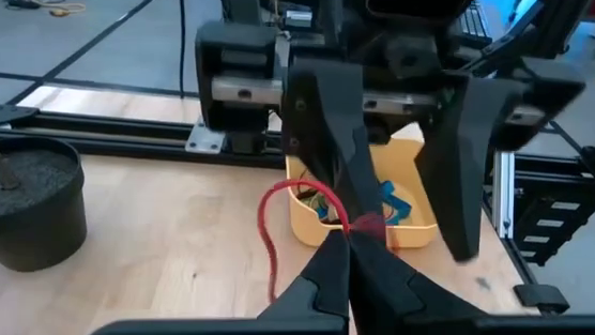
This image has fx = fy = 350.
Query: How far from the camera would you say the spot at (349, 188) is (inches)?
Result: 5.4 in.
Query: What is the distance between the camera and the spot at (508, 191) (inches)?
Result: 18.6 in.
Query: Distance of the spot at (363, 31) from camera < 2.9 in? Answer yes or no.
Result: No.
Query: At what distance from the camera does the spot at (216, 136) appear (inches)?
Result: 21.2 in.
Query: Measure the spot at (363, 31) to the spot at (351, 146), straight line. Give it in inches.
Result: 2.5 in.
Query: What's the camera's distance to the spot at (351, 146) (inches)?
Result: 5.6 in.
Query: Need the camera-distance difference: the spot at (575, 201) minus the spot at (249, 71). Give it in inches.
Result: 15.4 in.
